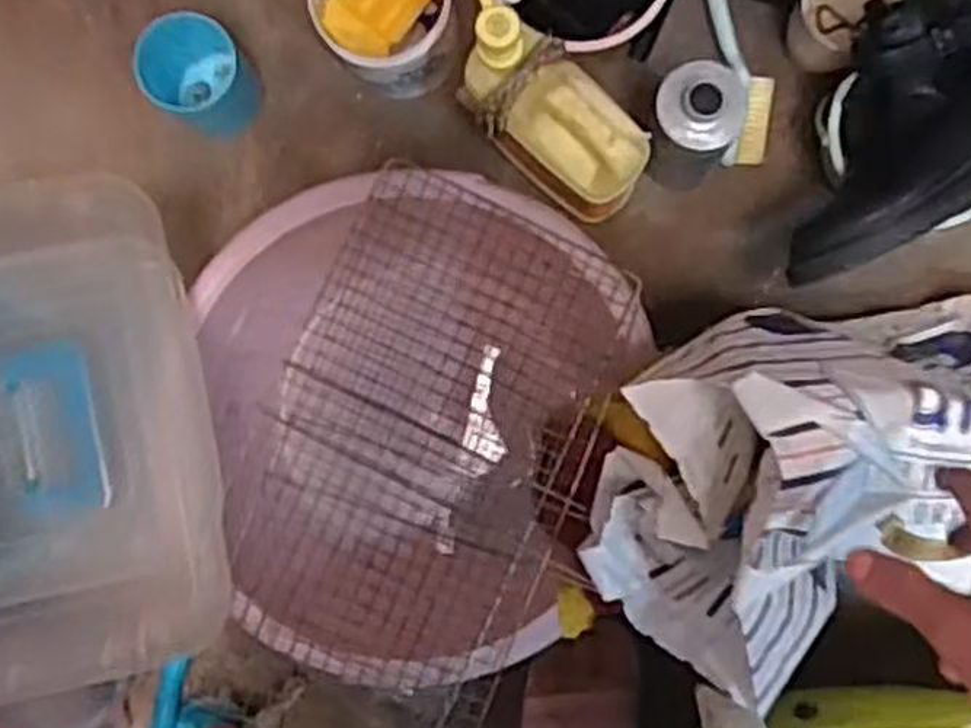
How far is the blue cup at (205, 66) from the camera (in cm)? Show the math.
Edges: (133, 73), (257, 73)
Actual size ≈ 10.5 cm
Apparent size = 257 − 133 = 124 px
Focal length ≈ 1080 px
Distance from the camera = focal length × actual size / apparent size = 1080 × 10.5 / 124 = 91.5 cm
